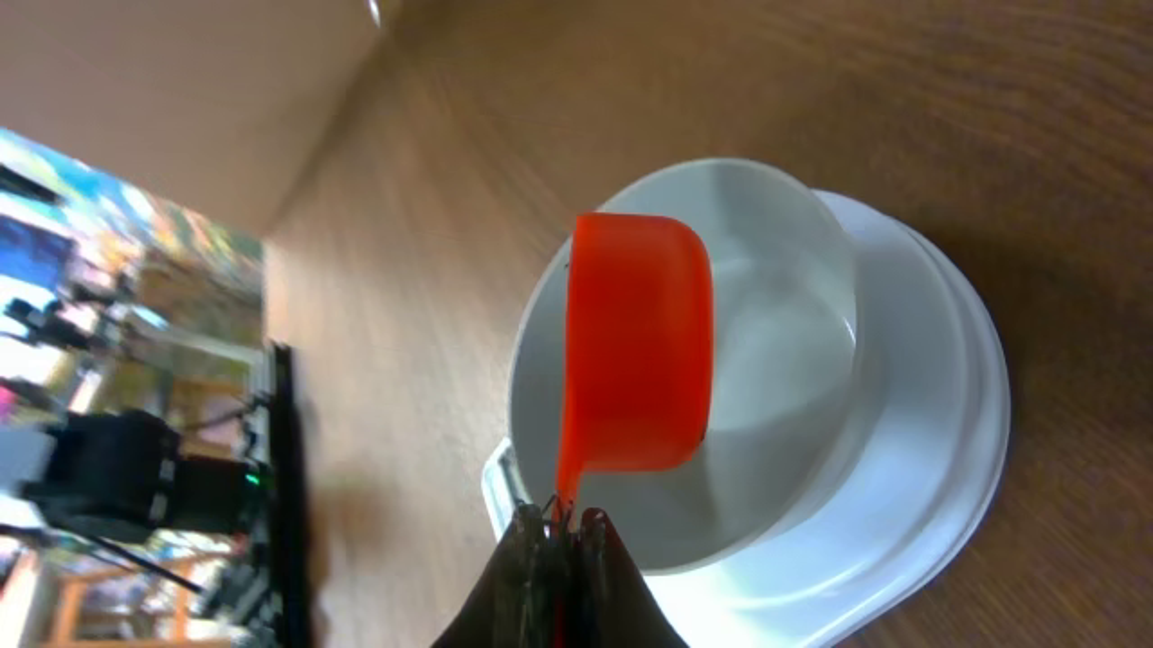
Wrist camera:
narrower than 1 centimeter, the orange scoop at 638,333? No
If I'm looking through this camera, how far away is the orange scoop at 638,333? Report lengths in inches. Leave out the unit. 4.0
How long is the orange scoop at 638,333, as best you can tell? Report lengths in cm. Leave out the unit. 4.8
